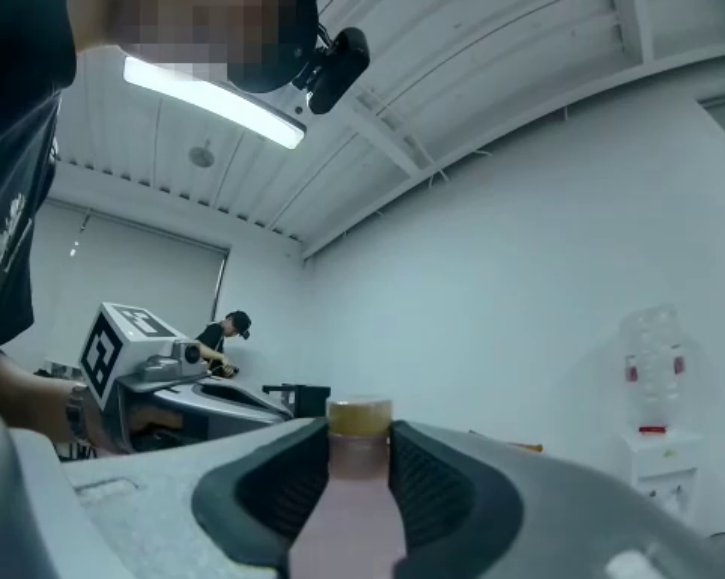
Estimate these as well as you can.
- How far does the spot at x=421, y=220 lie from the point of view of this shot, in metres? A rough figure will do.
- 1.9 m
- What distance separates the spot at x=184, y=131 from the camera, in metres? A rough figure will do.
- 1.5 m
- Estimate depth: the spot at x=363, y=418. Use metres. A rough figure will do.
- 0.1 m
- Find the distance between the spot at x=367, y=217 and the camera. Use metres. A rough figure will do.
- 2.5 m
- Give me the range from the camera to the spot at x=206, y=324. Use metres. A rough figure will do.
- 2.4 m
